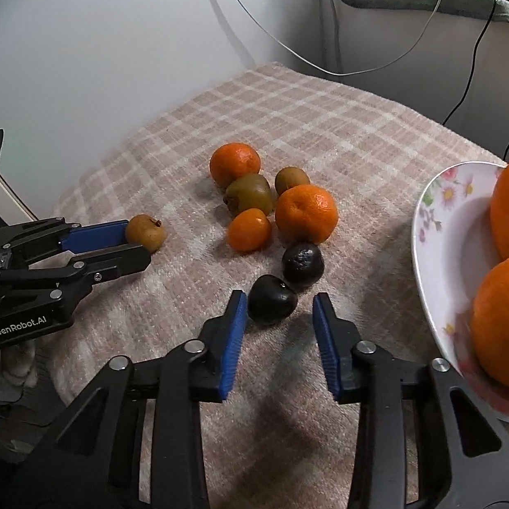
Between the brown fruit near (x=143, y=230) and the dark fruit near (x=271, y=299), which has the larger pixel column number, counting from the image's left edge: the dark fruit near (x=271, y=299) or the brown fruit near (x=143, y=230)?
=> The dark fruit.
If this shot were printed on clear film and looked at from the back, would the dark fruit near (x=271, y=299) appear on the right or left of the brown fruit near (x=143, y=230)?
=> Left.
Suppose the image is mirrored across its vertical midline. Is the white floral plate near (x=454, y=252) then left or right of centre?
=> Left.
